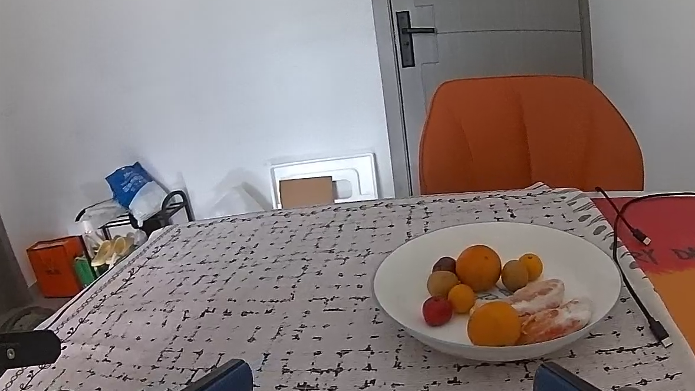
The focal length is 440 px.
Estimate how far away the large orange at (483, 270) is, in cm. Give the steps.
Real size: about 4.1 cm
Edge pixels: (459, 254), (498, 280)
Apparent size = sqrt((498 - 459)^2 + (280 - 254)^2) = 47 px
Depth = focal length * real size / apparent size = 440 * 4.1 / 47 = 38.4 cm
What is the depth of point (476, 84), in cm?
85.7
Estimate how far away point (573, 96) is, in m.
0.840
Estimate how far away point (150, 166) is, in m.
1.917
